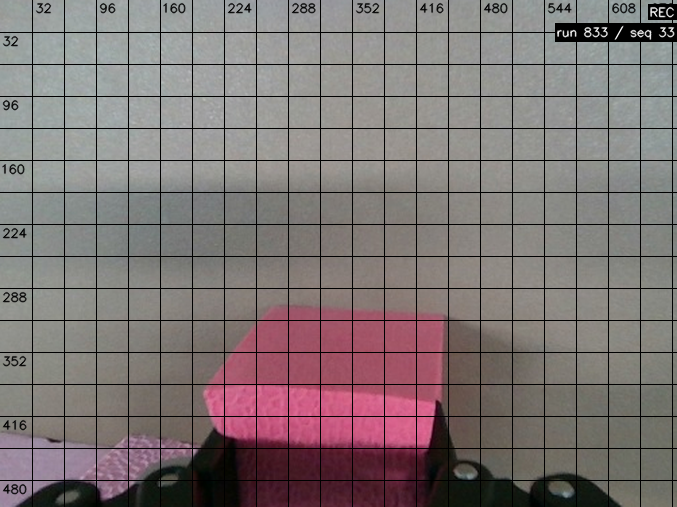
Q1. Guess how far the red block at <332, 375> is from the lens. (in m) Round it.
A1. Relative to the camera, the red block at <332, 375> sits at a depth of 0.13m.

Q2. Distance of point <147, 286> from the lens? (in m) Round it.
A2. Point <147, 286> lies at roughly 0.20m from the camera.

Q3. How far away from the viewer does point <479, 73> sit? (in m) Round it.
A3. The estimated depth of point <479, 73> from the camera is 0.16m.

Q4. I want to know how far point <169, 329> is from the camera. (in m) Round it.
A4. The z-distance from the camera to point <169, 329> is 0.20m.

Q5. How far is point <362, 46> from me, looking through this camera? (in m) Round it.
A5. Looking through the camera, point <362, 46> is about 0.16m away.

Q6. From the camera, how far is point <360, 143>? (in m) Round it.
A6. The camera sees point <360, 143> at a depth of 0.17m.

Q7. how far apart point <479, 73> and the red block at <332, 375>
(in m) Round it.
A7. The direct distance between point <479, 73> and the red block at <332, 375> works out to 0.10m.

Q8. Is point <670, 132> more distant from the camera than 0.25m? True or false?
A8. False

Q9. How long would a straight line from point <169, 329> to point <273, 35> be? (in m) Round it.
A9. Point <169, 329> and point <273, 35> are 0.11m apart.

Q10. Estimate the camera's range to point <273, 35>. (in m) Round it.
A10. From the viewpoint of this photo, point <273, 35> is 0.17m away.

